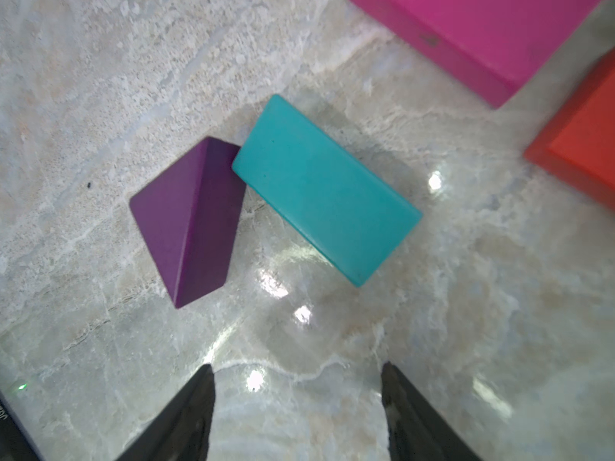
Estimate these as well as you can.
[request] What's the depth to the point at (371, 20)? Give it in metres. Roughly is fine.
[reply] 0.09 metres
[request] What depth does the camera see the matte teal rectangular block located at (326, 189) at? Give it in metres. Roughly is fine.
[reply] 0.08 metres
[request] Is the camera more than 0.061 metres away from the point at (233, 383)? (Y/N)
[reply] Y
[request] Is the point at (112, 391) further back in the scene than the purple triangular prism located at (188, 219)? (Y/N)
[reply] Y
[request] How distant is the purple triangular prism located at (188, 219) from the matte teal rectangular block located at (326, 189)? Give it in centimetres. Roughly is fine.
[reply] 5 centimetres
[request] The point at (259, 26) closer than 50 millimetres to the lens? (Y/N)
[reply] N
